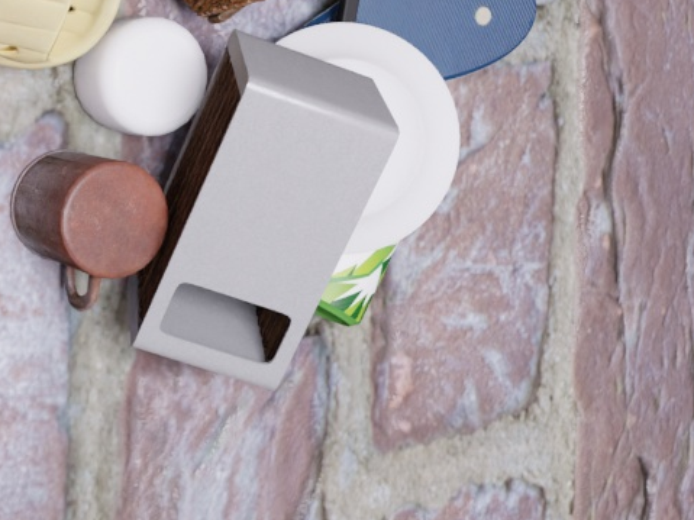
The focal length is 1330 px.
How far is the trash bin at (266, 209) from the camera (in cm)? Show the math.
Edges: (323, 61), (191, 366)
Real size: about 25.1 cm
Apparent size = sqrt((323 - 191)^2 + (366 - 61)^2) = 332 px
Distance from the camera = focal length * real size / apparent size = 1330 * 25.1 / 332 = 100.6 cm
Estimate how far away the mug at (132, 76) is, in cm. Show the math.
Edges: (73, 76), (208, 76)
Real size: about 10.7 cm
Apparent size = 208 - 73 = 135 px
Distance from the camera = focal length * real size / apparent size = 1330 * 10.7 / 135 = 105.4 cm
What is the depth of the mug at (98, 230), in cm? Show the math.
Edges: (44, 154), (137, 273)
Real size: about 11.5 cm
Apparent size = sqrt((137 - 44)^2 + (273 - 154)^2) = 151 px
Distance from the camera = focal length * real size / apparent size = 1330 * 11.5 / 151 = 101.3 cm
